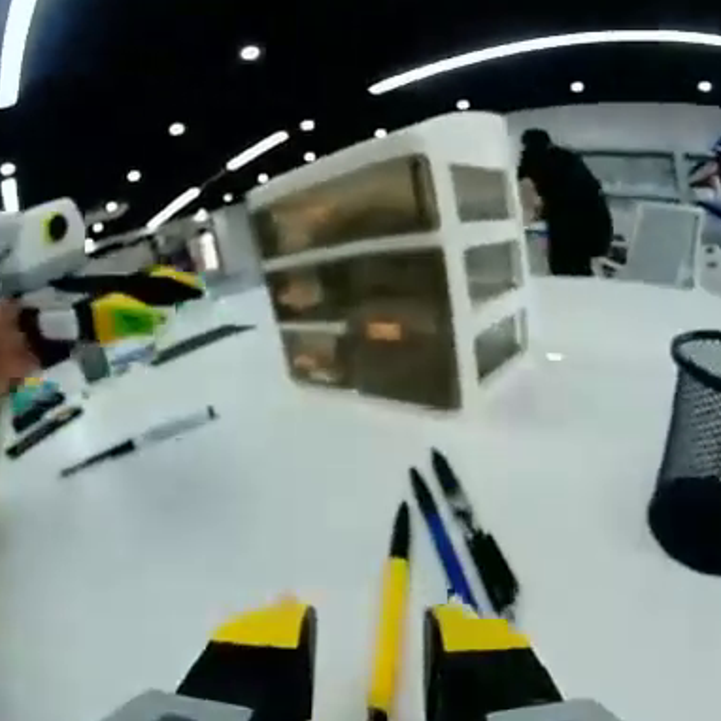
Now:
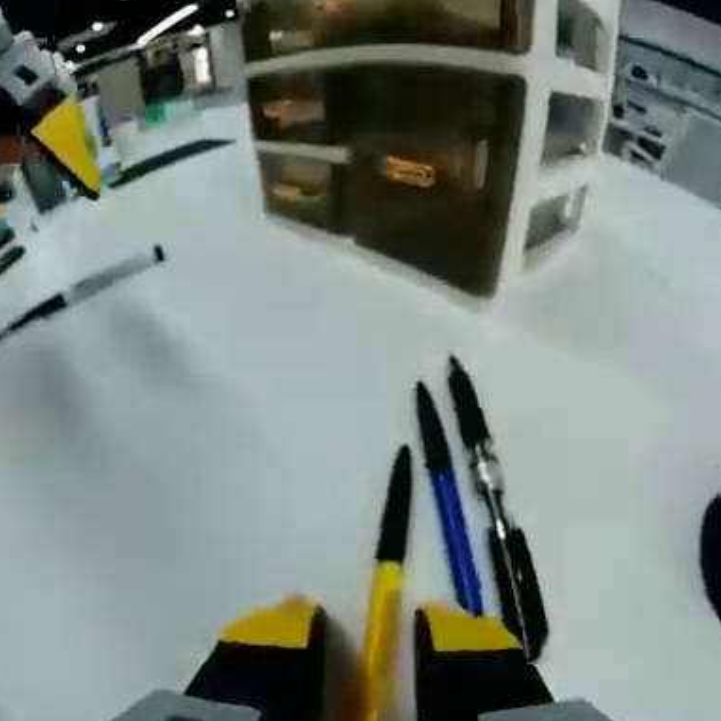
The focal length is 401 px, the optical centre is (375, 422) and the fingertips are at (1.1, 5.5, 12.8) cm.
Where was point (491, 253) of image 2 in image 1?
[452, 377]
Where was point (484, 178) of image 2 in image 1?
[434, 324]
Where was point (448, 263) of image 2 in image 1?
[426, 392]
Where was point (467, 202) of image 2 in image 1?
[428, 345]
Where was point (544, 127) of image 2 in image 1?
[466, 277]
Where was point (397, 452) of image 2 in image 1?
[398, 506]
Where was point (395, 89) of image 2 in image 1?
[364, 272]
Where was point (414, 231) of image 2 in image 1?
[400, 376]
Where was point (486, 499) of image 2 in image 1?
[461, 519]
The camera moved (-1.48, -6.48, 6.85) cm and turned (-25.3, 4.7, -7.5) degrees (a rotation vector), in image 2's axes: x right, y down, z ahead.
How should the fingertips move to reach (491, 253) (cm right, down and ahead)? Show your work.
Same point in image 1: (452, 377)
Lens distortion: too large to triangulate
Depth ≈ 19.3 cm
Right of the camera ≈ 6.2 cm
Down from the camera ≈ -8.9 cm
Offset = (right, down, depth) − fingertips = (6.2, -8.9, 19.3) − (1.1, 5.5, 12.8) = (5.1, -14.4, 6.5) cm
Would the fingertips close on that exact spot? no
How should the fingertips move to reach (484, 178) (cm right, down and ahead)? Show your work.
Same point in image 1: (434, 324)
Lens distortion: too large to triangulate
Depth ≈ 16.4 cm
Right of the camera ≈ 5.3 cm
Down from the camera ≈ -11.9 cm
Offset = (right, down, depth) − fingertips = (5.3, -11.9, 16.4) − (1.1, 5.5, 12.8) = (4.2, -17.4, 3.6) cm
Would the fingertips close on that exact spot? no
